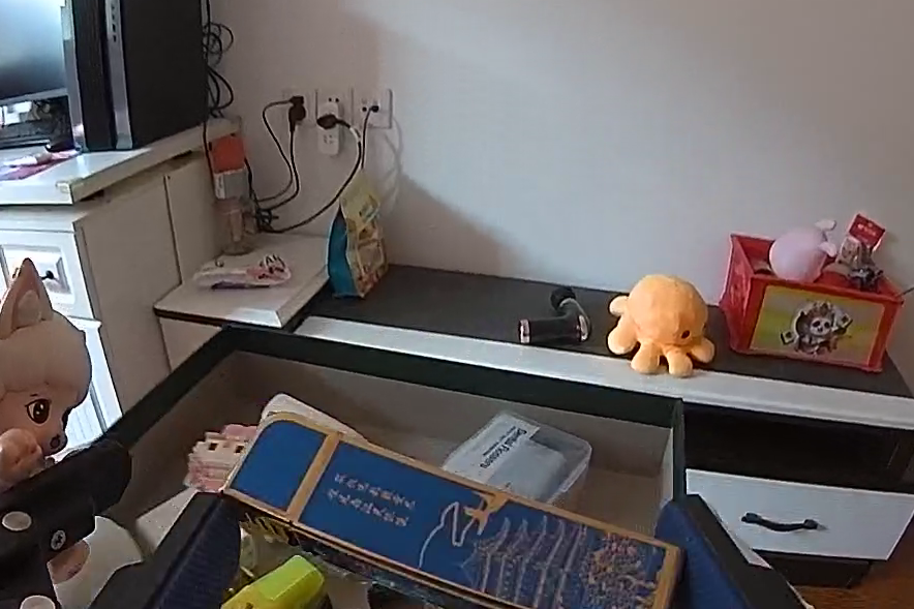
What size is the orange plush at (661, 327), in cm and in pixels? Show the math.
Actual span ~ 15.3 cm
Edges: (661, 275), (661, 364)
Apparent span = 364 - 275 = 89 px
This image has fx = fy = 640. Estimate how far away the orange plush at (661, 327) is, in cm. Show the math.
Depth = focal length * actual span / apparent span = 640 * 15.3 / 89 = 110.0 cm
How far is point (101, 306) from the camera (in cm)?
102.9
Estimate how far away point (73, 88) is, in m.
1.034
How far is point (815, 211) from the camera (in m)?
1.142
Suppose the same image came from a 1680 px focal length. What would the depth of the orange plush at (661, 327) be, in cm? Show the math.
Depth = focal length * actual span / apparent span = 1680 * 15.3 / 89 = 288.8 cm
